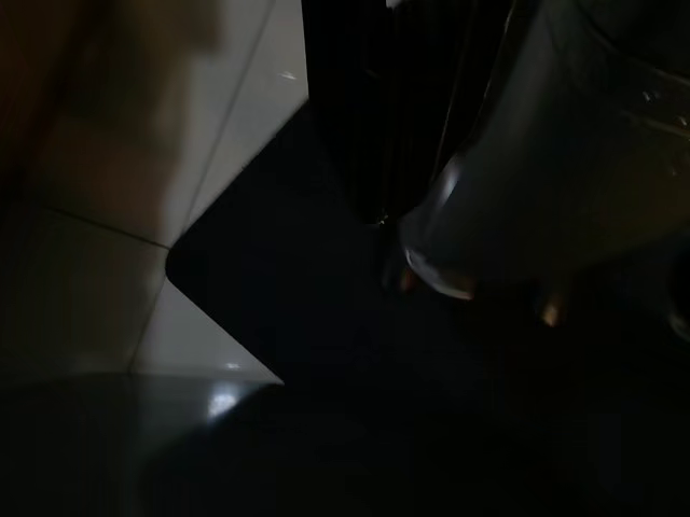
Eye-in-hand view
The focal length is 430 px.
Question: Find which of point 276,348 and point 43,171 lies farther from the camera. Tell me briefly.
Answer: Point 43,171 is further.

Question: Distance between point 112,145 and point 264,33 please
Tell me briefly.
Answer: Estimated: 322 millimetres.

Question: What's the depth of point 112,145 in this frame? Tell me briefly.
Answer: 730 millimetres or so.

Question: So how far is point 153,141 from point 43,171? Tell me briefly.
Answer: They're about 233 millimetres apart.

